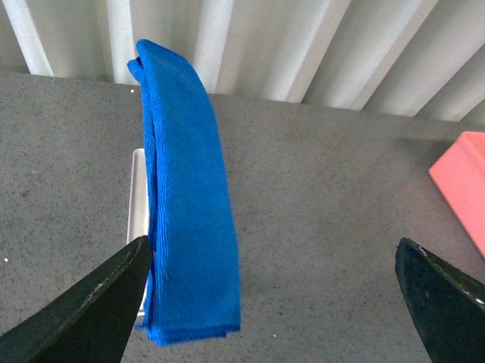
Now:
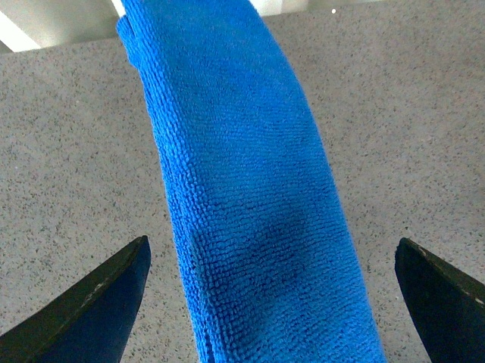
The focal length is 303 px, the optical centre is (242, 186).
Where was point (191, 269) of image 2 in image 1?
moved
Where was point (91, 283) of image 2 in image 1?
on the gripper
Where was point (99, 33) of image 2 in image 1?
[95, 79]
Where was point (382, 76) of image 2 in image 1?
[267, 135]
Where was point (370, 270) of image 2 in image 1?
[245, 228]
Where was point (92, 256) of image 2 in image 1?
[62, 196]
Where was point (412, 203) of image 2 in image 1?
[275, 198]
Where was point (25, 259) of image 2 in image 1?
[9, 190]
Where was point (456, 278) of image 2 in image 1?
on the gripper
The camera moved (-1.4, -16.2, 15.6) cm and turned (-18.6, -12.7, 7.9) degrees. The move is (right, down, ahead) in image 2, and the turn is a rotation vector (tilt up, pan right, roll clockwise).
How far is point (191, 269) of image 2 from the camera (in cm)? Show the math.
Match in image 1: it moved, so can't triangulate
Depth: about 10.8 cm
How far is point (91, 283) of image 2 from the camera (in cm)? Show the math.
Match in image 1: it moves with the camera, so can't triangulate
Depth: about 7.5 cm
